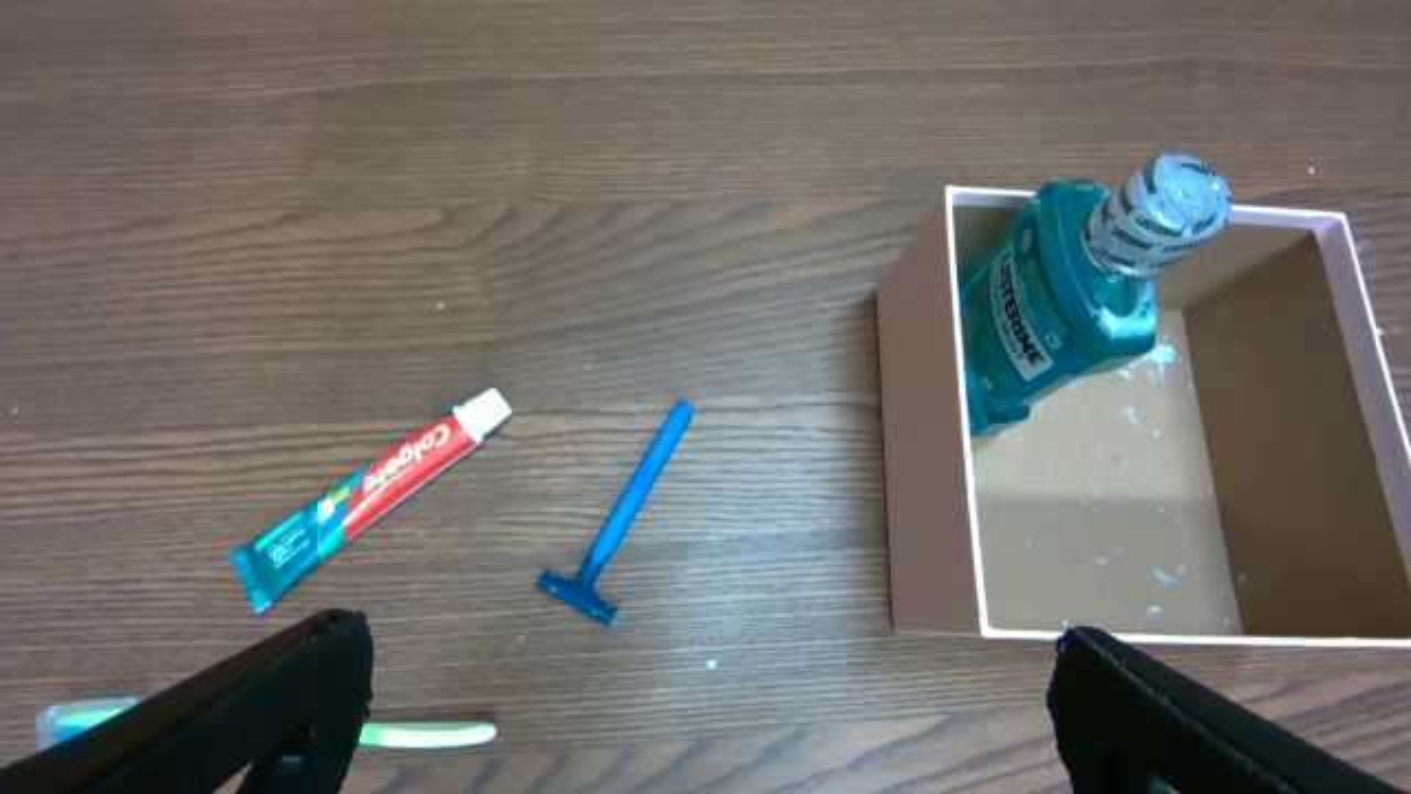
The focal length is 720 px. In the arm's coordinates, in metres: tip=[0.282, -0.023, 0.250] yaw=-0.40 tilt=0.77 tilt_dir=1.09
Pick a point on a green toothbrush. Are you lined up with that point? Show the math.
Green toothbrush: pixel (424, 735)
Spot straight below the gripper: (660, 637)
Error right in the image ≈ -0.103 m
Error up in the image ≈ -0.042 m
Image right, in the arm's axes = (cos(yaw), sin(yaw)) = (cos(-0.40), sin(-0.40)) = (0.921, -0.389)
Image up, in the arm's axes = (-sin(yaw), cos(yaw)) = (0.389, 0.921)
Move = error right × image right + error up × image up = -0.103 × (0.921, -0.389) + (-0.042) × (0.389, 0.921) = (-0.111, 0.001) m
Goal = tip + move = (0.282, -0.023) + (-0.111, 0.001) = (0.171, -0.022) m
Length of the move = √((-0.111)² + 0.001²) = 0.111 m
Lined up (within 0.02 m)? 0.111 ≥ 0.02, so no
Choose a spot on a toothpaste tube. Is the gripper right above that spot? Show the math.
Toothpaste tube: pixel (371, 501)
Spot straight below the gripper: (660, 637)
Error right in the image ≈ -0.139 m
Error up in the image ≈ 0.060 m
Image right, in the arm's axes = (cos(yaw), sin(yaw)) = (cos(-0.40), sin(-0.40)) = (0.921, -0.389)
Image up, in the arm's axes = (-sin(yaw), cos(yaw)) = (0.389, 0.921)
Move = error right × image right + error up × image up = -0.139 × (0.921, -0.389) + 0.060 × (0.389, 0.921) = (-0.105, 0.109) m
Goal = tip + move = (0.282, -0.023) + (-0.105, 0.109) = (0.177, 0.086) m
Length of the move = √((-0.105)² + 0.109²) = 0.151 m
Lined up (within 0.02 m)? 0.151 ≥ 0.02, so no
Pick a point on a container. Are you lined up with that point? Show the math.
Container: pixel (927, 473)
Spot straight below the gripper: (660, 637)
Error right in the image ≈ 0.112 m
Error up in the image ≈ 0.070 m
Image right, in the arm's axes = (cos(yaw), sin(yaw)) = (cos(-0.40), sin(-0.40)) = (0.921, -0.389)
Image up, in the arm's axes = (-sin(yaw), cos(yaw)) = (0.389, 0.921)
Move = error right × image right + error up × image up = 0.112 × (0.921, -0.389) + 0.070 × (0.389, 0.921) = (0.130, 0.021) m
Goal = tip + move = (0.282, -0.023) + (0.130, 0.021) = (0.412, -0.002) m
Length of the move = √(0.130² + 0.021²) = 0.132 m
Lined up (within 0.02 m)? 0.132 ≥ 0.02, so no
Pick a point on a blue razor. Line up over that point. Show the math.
Blue razor: pixel (622, 519)
Spot straight below the gripper: (660, 637)
Error right in the image ≈ -0.020 m
Error up in the image ≈ 0.055 m
Image right, in the arm's axes = (cos(yaw), sin(yaw)) = (cos(-0.40), sin(-0.40)) = (0.921, -0.389)
Image up, in the arm's axes = (-sin(yaw), cos(yaw)) = (0.389, 0.921)
Move = error right × image right + error up × image up = -0.020 × (0.921, -0.389) + 0.055 × (0.389, 0.921) = (0.003, 0.058) m
Goal = tip + move = (0.282, -0.023) + (0.003, 0.058) = (0.285, 0.035) m
Length of the move = √(0.003² + 0.058²) = 0.058 m
Lined up before moving (within 0.02 m)? 0.058 ≥ 0.02, so no
